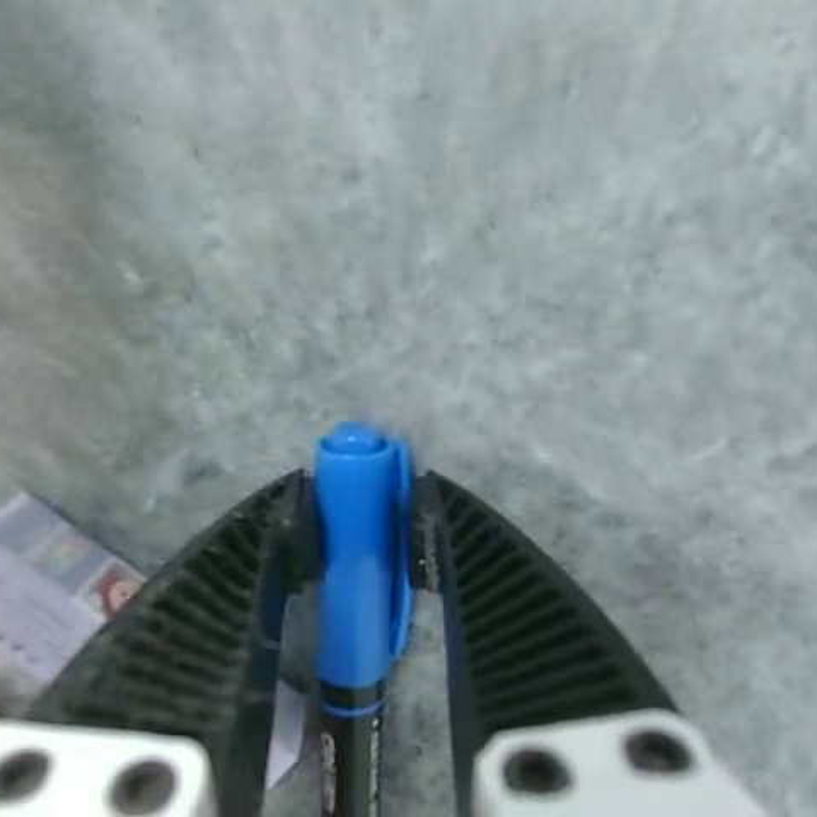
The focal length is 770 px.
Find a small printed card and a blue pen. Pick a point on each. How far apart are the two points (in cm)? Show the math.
Small printed card: pixel (33, 580), depth ≈ 11.5 cm
Blue pen: pixel (362, 551), depth ≈ 11.5 cm
Difference in the image plane ≈ 4.9 cm
Depth difference = 11.5 - 11.5 = 0.0 cm
Distance = sqrt(difference in the image plane^2 + depth difference^2) = sqrt(4.9^2 + 0.0^2) = 4.9 cm
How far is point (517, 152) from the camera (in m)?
0.108
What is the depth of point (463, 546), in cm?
10.7
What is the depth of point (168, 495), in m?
0.124
